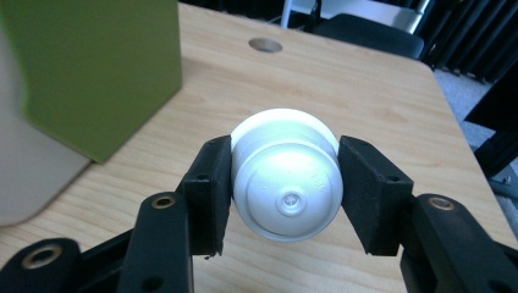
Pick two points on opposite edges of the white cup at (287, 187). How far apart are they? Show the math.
Real size ~ 5.2 cm
Endpoints: (285, 108), (289, 240)
Size in pixels = sqrt((289 - 285)**2 + (240 - 108)**2) = 132 px
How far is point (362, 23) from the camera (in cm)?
104.9
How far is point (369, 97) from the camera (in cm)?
31.7
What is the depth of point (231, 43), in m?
0.369
